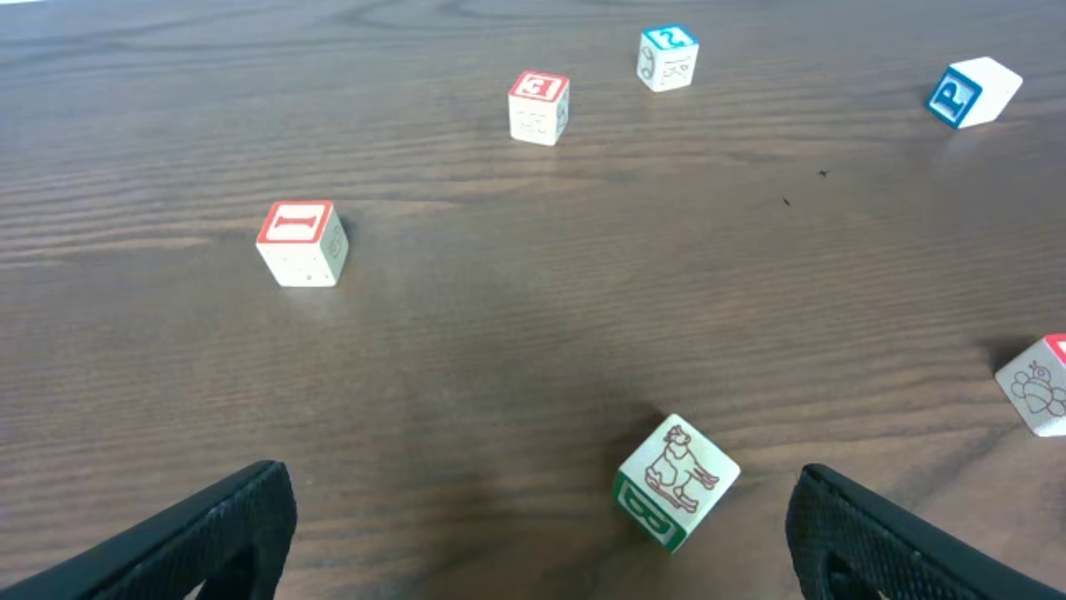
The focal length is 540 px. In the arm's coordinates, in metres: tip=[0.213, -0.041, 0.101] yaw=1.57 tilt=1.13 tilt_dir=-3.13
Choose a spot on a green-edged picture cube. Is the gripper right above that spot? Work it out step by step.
Green-edged picture cube: at (677, 484)
Going straight down, the gripper lands: below the picture
Gap right in the picture ≈ 0.046 m
Gap up in the picture ≈ 0.031 m
Picture right, in the arm's axes = (cos(yaw), sin(yaw)) = (cos(1.57), sin(1.57)) = (0.001, 1.000)
Picture up, in the arm's axes = (-sin(yaw), cos(yaw)) = (-1.000, 0.001)
Move = gap right × picture right + gap up × picture up = 0.046 × (0.001, 1.000) + 0.031 × (-1.000, 0.001) = (-0.031, 0.046) m
New position = tip + move = (0.213, -0.041) + (-0.031, 0.046) = (0.182, 0.005) m
Distance to move = √((-0.031)² + 0.046²) = 0.055 m
Lined up (within 0.02 m)? 0.055 ≥ 0.02, so no
